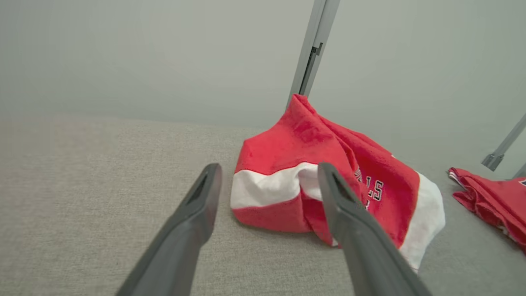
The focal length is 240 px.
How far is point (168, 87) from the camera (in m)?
0.641
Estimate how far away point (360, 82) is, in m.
0.770
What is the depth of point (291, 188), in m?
0.207
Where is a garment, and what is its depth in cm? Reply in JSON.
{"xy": [276, 194], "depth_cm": 21.5}
